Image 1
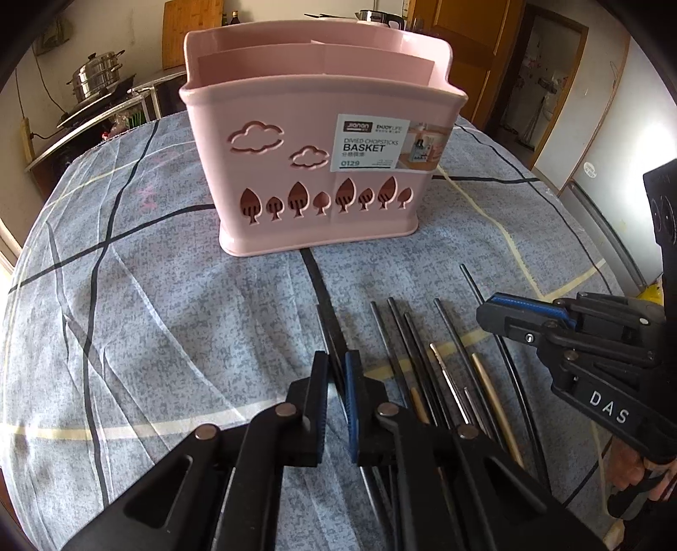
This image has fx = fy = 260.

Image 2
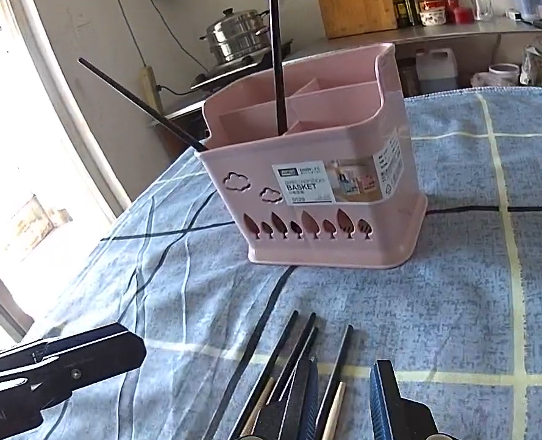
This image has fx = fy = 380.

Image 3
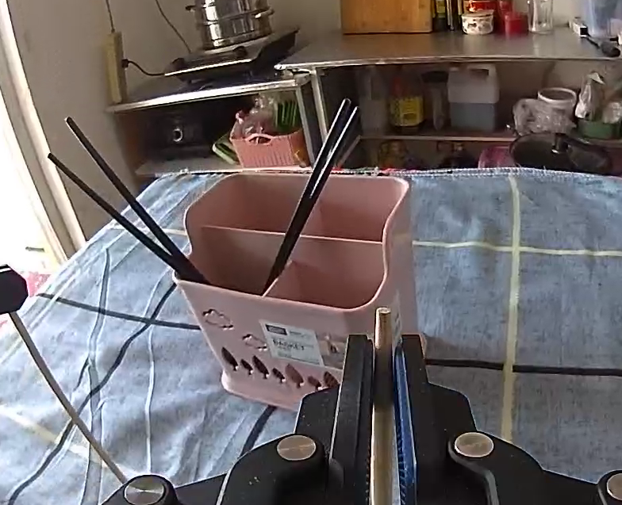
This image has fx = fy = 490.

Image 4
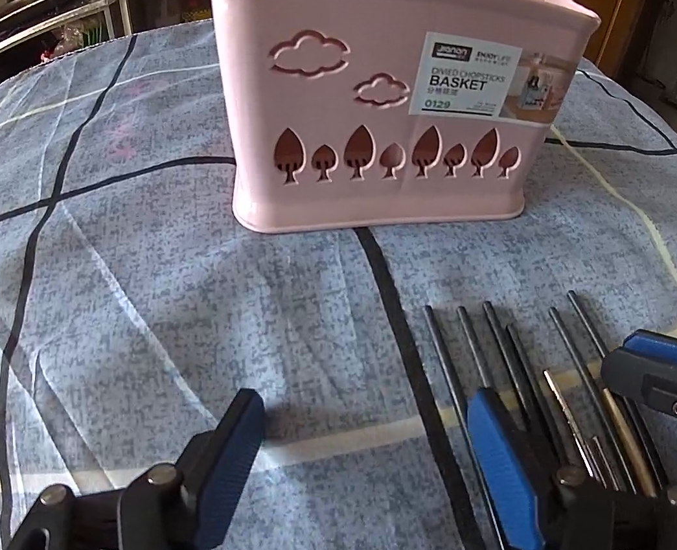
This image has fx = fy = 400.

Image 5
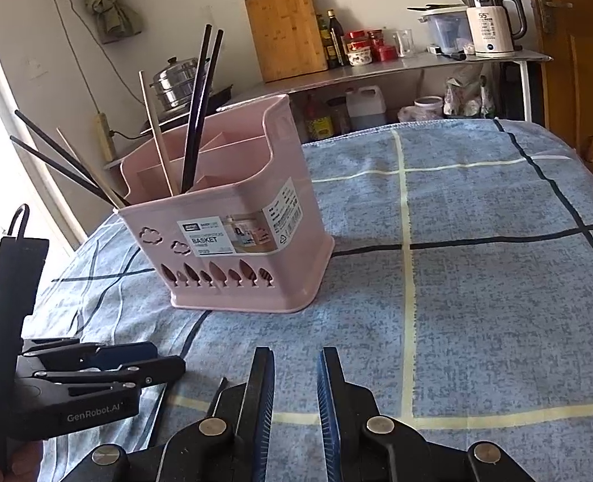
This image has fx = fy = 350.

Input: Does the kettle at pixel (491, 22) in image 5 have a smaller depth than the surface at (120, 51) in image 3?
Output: Yes
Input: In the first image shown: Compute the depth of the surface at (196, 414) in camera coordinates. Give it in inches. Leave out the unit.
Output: 4.1
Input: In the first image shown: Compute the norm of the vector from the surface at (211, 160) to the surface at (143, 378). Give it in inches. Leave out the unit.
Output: 4.7
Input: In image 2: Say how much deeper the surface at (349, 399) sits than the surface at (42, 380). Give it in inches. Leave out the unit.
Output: 2.1
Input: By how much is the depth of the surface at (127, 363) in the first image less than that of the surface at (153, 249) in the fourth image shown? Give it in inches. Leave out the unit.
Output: 2.0
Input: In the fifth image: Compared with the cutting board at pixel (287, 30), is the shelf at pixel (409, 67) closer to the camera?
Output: Yes
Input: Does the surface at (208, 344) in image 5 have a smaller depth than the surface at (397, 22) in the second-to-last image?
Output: No
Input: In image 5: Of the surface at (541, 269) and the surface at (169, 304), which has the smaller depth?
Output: surface at (541, 269)
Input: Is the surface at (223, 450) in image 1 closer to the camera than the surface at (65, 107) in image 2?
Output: Yes
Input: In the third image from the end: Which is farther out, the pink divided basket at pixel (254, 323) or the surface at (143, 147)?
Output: surface at (143, 147)
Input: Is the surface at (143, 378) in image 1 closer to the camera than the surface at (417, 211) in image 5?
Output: Yes
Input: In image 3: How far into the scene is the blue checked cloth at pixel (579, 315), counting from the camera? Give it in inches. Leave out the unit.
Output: 13.6
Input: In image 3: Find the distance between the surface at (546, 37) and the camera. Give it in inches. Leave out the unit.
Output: 45.6
